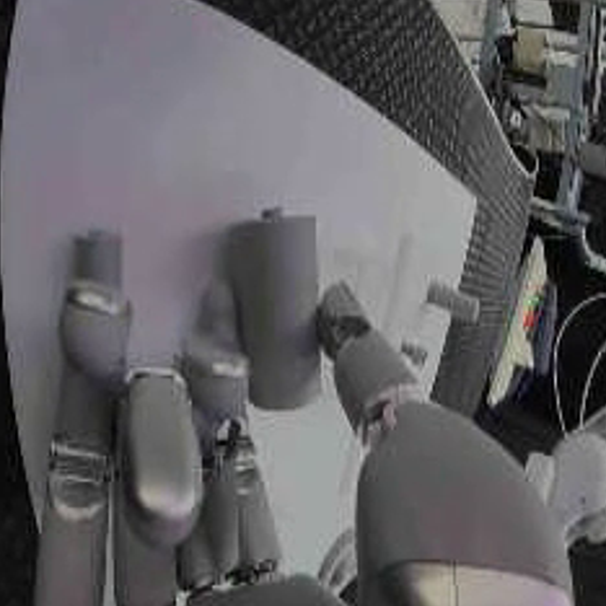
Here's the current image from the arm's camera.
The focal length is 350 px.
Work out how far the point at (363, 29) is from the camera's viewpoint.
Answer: 0.168 m
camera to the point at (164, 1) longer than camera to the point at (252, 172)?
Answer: no
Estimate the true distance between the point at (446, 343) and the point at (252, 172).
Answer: 0.314 m
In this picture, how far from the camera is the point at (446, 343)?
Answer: 0.380 m
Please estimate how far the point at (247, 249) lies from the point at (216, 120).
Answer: 0.041 m
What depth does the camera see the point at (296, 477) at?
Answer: 0.212 m
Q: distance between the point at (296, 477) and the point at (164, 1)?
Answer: 0.212 m
